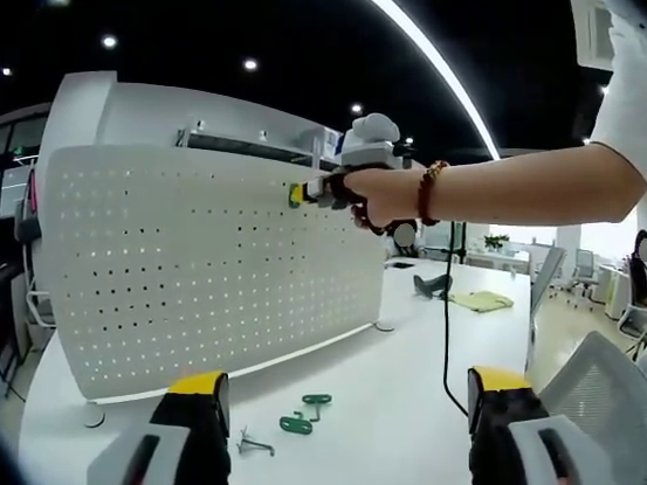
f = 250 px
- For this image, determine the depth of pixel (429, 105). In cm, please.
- 323.2 cm
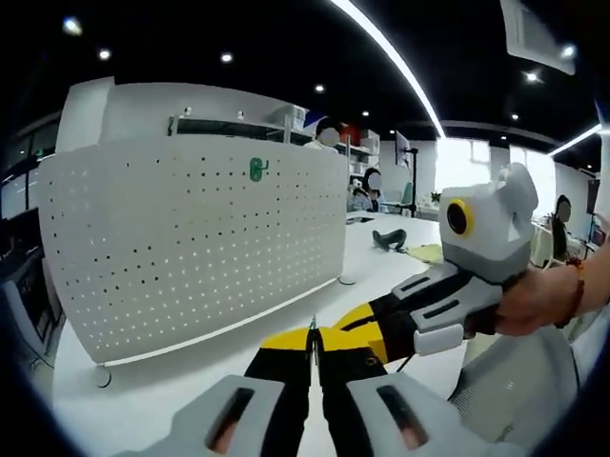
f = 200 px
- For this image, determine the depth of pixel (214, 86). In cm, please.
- 211.0 cm
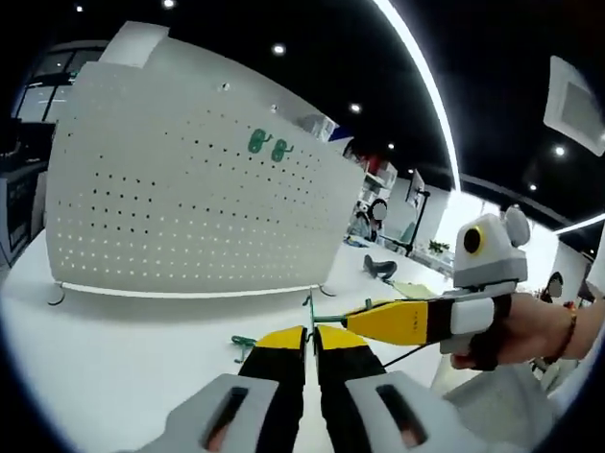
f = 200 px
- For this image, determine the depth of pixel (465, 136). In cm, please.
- 247.3 cm
